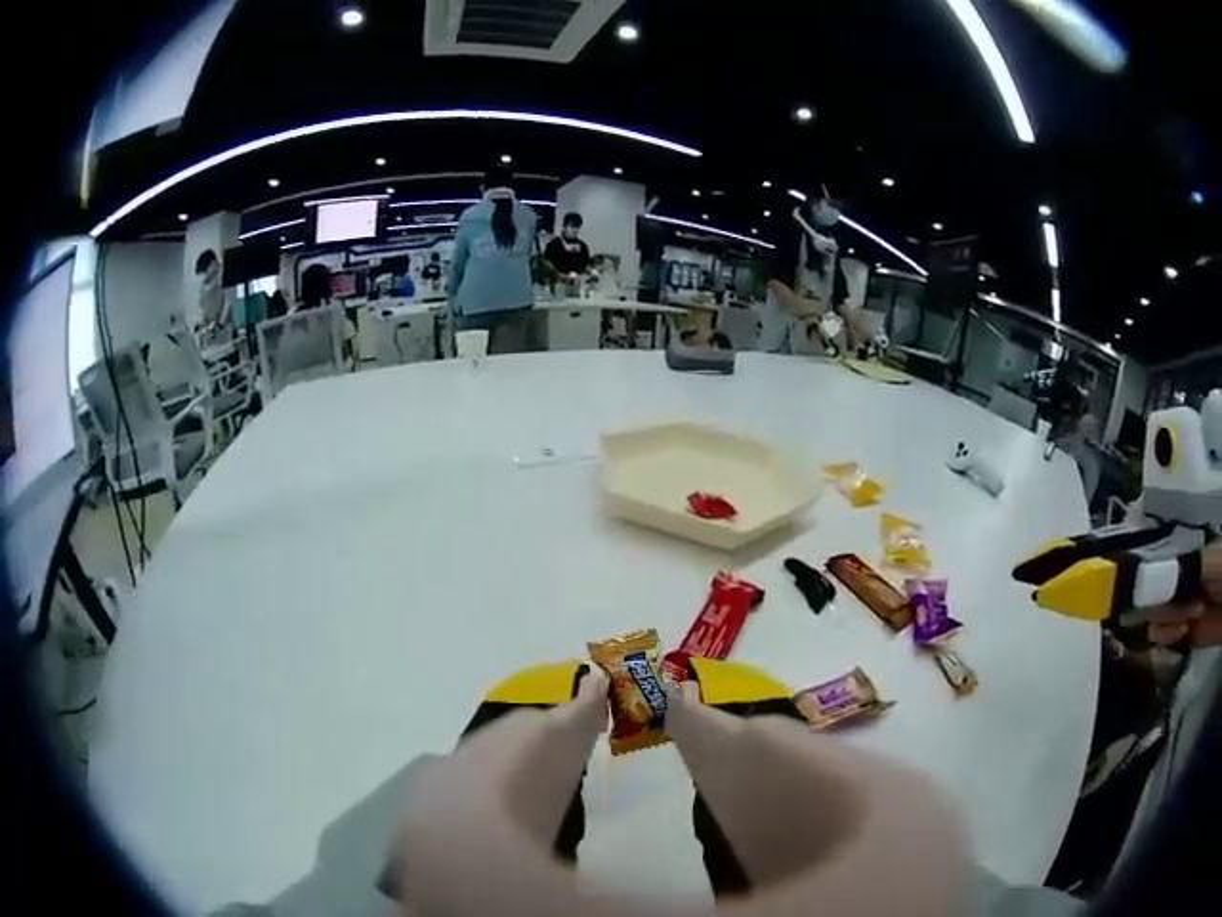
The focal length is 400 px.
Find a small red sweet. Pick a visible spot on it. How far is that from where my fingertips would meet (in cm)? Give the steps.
Where the fingertips would meet: at (618, 627), depth ≈ 12.4 cm
Small red sweet: at (711, 507), depth ≈ 34.4 cm
Forward = object depth - fingertip depth = 34.4 - 12.4 = 22.0 cm
Right of the fingertips ≈ 7.6 cm
Down from the fingertips ≈ -2.0 cm
Distance = sqrt(forward^2 + right^2 + down^2) = sqrt(22.0^2 + 7.6^2 + (-2.0)^2) = 23.4 cm
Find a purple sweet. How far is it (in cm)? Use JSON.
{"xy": [930, 612], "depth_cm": 22.2}
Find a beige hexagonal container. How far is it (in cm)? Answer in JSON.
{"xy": [659, 465], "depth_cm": 43.0}
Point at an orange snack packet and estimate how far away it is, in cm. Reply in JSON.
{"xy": [632, 684], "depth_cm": 11.4}
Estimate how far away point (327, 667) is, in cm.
17.0
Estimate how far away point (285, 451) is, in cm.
40.0
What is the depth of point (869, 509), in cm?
39.3
